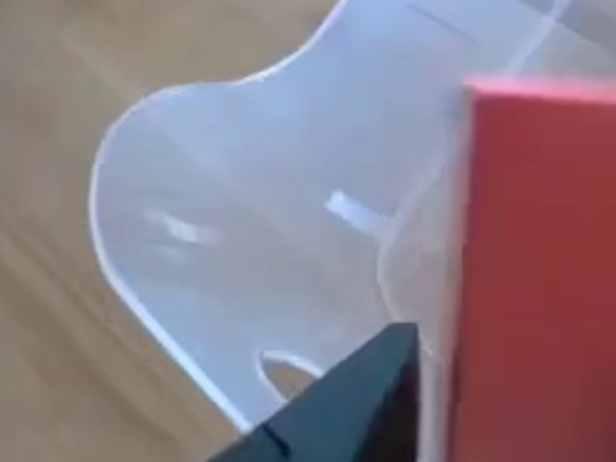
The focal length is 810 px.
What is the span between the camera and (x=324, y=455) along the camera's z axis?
7.0 cm

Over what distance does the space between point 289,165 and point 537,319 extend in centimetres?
14.7

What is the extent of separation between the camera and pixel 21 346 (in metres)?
0.267

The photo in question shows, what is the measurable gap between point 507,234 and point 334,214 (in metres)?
0.130

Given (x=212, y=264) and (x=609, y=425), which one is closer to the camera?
(x=609, y=425)

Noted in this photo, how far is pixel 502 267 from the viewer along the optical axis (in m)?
0.093

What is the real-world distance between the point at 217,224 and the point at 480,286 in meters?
0.154

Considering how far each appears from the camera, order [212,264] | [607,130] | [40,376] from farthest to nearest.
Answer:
1. [40,376]
2. [212,264]
3. [607,130]

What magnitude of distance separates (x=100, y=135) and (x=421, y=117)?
112mm

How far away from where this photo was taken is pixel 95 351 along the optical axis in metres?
0.251

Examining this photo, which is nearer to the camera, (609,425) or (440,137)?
(609,425)

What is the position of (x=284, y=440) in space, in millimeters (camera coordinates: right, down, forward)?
(-2, 19, 74)

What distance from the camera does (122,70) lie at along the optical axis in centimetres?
27.8

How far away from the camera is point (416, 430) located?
0.095m

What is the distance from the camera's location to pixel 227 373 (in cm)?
22.6

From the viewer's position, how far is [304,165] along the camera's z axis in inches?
9.09

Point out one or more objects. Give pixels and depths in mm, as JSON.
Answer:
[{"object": "red block", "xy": [575, 304], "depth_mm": 92}]

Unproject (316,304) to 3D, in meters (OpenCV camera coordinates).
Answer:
(0.003, 0.019, 0.217)
